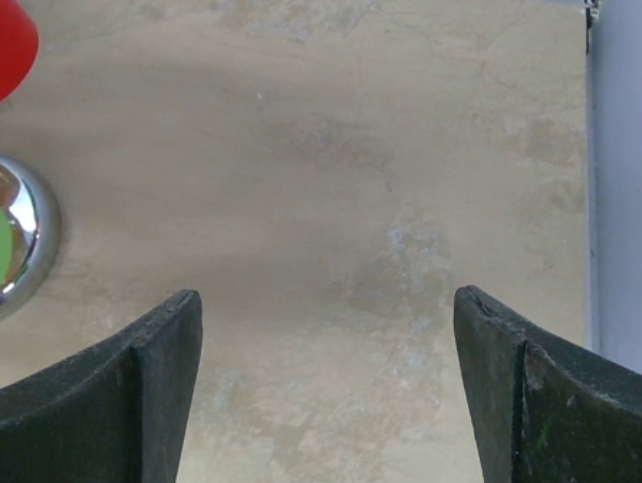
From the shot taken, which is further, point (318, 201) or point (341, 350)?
point (318, 201)

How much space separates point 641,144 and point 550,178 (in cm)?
7.4

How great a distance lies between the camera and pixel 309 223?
46.2 cm

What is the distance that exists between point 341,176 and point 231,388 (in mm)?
192

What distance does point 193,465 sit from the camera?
407mm

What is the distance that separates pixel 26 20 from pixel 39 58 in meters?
0.25

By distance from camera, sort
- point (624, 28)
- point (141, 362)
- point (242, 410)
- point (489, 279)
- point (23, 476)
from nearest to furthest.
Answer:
point (23, 476), point (141, 362), point (242, 410), point (489, 279), point (624, 28)

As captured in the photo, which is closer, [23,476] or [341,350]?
[23,476]

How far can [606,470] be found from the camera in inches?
2.70

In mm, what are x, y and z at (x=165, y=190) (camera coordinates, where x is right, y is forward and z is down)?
(-129, 471, -42)

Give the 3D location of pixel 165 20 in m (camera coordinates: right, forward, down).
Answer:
(-0.144, 0.522, -0.205)

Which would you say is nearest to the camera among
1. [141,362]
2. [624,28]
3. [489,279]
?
[141,362]

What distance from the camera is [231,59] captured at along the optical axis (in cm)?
50.9

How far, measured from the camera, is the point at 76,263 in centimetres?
45.2

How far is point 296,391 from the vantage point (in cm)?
42.2

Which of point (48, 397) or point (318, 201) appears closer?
point (48, 397)

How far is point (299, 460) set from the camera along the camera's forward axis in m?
0.41

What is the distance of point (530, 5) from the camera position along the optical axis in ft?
1.73

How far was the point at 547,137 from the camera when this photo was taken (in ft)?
1.59

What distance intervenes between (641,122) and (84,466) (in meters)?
0.49

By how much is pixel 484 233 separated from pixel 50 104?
39.1 cm

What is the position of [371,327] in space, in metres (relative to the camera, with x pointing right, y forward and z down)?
(0.039, 0.436, 0.066)

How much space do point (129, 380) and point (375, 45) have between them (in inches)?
18.50
